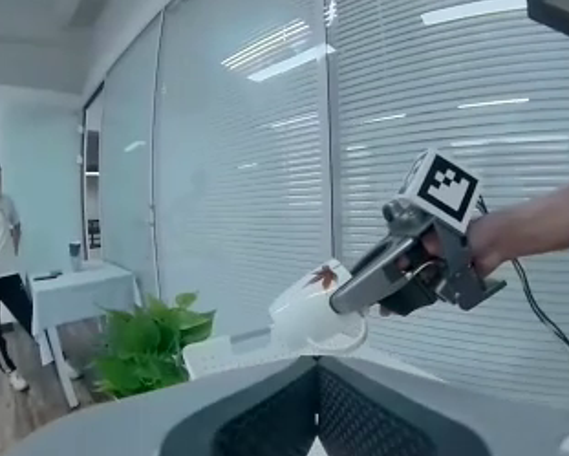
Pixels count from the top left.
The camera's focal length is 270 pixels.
- Given 11 cm, is the cup seen at 310,303 nearer the camera than that? True or false?
= false
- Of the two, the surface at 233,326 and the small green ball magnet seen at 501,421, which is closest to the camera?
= not in view
